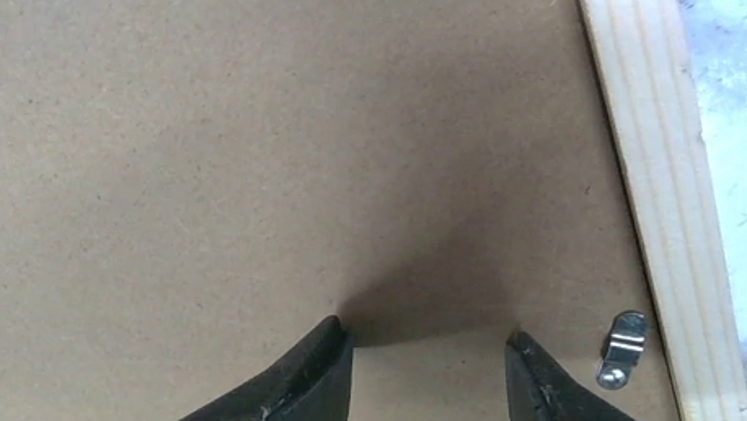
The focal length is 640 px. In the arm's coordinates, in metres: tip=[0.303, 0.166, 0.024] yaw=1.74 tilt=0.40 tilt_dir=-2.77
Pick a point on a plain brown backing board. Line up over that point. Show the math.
Plain brown backing board: at (247, 105)
Going straight down, the gripper lands at: (435, 334)
Offset right in the image ≈ -0.036 m
Offset up in the image ≈ 0.056 m
Image right, in the arm's axes = (cos(yaw), sin(yaw)) = (cos(1.74), sin(1.74)) = (-0.168, 0.986)
Image up, in the arm's axes = (-sin(yaw), cos(yaw)) = (-0.986, -0.168)
Move = offset right × image right + offset up × image up = -0.036 × (-0.168, 0.986) + 0.056 × (-0.986, -0.168) = (-0.049, -0.045) m
Target = tip + move = (0.303, 0.166) + (-0.049, -0.045) = (0.254, 0.121) m
Length of the move = √((-0.049)² + (-0.045)²) = 0.067 m
Lined up before the move (within 0.02 m)? 0.067 ≥ 0.02, so no
